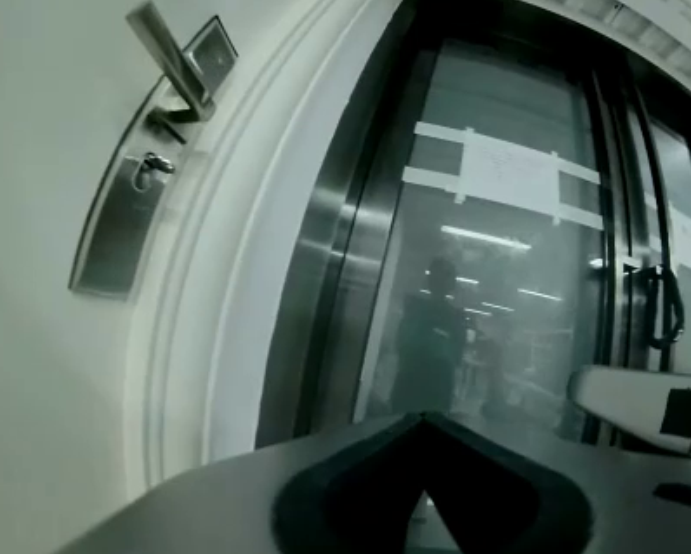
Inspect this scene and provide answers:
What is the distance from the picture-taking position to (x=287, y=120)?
1.309ft

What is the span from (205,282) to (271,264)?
17.8cm

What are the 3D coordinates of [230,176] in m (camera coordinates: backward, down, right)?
(-0.340, -0.131, -0.156)

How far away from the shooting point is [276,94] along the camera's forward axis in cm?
36.7

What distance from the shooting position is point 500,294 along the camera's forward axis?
587 mm

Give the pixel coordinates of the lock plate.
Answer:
[127, 198]

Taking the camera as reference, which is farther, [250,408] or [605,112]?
[605,112]

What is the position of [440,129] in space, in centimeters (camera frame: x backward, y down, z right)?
(-72.2, -47.1, 27.4)

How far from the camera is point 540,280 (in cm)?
56.7

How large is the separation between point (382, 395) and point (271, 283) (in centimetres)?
36.6

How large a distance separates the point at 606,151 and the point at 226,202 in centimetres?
104.9

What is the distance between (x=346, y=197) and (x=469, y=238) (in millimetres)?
337

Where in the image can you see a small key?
[153,165]

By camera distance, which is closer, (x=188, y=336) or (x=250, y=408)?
(x=188, y=336)

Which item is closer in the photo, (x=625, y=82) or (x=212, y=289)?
(x=212, y=289)

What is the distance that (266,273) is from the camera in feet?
1.606

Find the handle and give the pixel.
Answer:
[169,52]

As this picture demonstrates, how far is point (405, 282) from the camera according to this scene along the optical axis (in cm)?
64.7

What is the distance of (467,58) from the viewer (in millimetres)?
779

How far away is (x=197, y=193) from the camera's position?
305 mm
